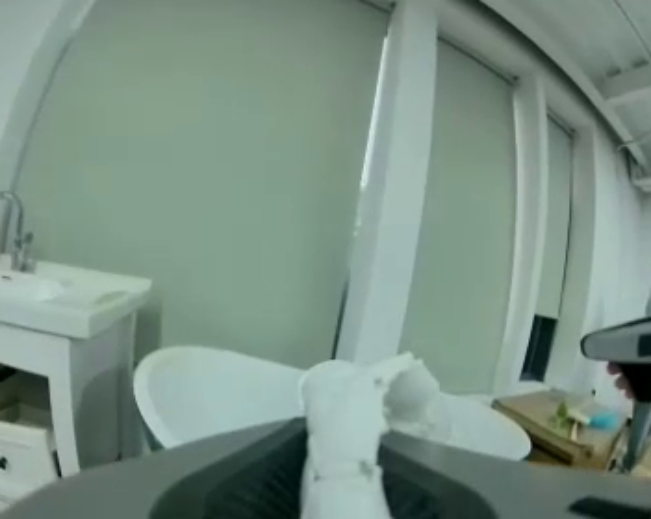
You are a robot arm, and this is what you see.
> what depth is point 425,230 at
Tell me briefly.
Measured from the camera, point 425,230 is 135.7 cm away.
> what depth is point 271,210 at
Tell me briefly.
Measured from the camera, point 271,210 is 117.0 cm away.
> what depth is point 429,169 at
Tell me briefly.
Measured from the camera, point 429,169 is 137.1 cm away.
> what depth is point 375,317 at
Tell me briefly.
Measured from the camera, point 375,317 is 114.2 cm away.
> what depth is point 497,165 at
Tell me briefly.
Measured from the camera, point 497,165 is 153.0 cm away.
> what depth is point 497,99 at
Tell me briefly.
Measured from the camera, point 497,99 is 155.7 cm away.
